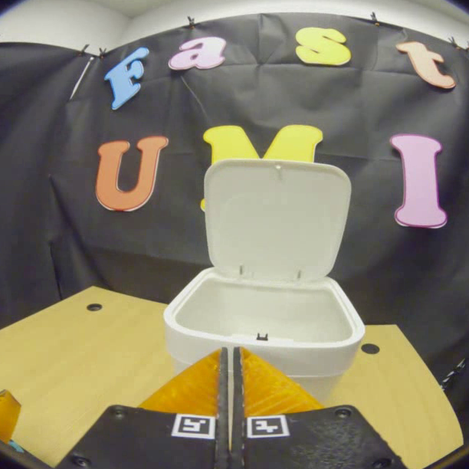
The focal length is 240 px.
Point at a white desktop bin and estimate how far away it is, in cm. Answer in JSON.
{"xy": [267, 293], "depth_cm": 36.7}
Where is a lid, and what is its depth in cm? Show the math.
Location: (274, 199)
Edge pixels: (205, 217), (345, 222)
Size in pixels = √((345 − 205)² + (222 − 217)²) = 140 px
Actual size ≈ 20.5 cm
Distance from the camera = focal length × actual size ÷ size in pixels = 240 × 20.5 ÷ 140 = 35.1 cm
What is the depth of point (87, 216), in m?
0.816
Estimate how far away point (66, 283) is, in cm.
90.3
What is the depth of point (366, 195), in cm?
58.1
